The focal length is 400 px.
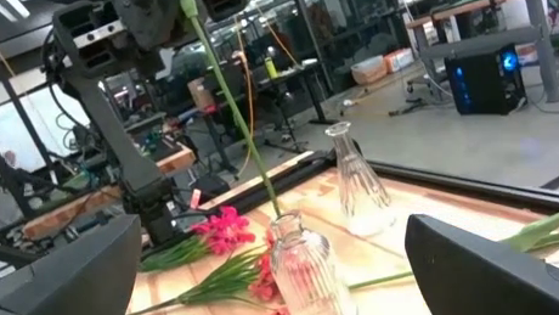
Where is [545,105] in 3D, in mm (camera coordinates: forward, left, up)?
(3003, -1894, 371)

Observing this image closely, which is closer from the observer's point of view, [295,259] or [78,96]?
[295,259]

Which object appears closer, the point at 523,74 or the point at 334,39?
the point at 523,74

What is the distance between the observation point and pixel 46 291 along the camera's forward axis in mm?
63

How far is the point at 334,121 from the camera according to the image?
4.821 metres

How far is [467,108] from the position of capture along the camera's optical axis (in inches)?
135.15

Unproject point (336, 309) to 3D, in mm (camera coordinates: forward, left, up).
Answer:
(353, -50, -135)

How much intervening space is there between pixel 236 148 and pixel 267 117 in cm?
55.8

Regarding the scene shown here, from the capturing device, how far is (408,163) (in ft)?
9.613

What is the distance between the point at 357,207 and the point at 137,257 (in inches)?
17.41

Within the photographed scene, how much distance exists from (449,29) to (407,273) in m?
3.835

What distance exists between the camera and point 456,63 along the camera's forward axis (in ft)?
10.946

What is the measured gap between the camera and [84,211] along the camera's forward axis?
1599 mm

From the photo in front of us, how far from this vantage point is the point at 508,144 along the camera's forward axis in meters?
2.643

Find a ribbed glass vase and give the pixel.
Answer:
[311,283]

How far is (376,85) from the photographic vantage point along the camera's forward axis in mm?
5766

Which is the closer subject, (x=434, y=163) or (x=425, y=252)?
(x=425, y=252)

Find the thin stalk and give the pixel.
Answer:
(244, 130)

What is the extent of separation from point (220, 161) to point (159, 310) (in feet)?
13.091
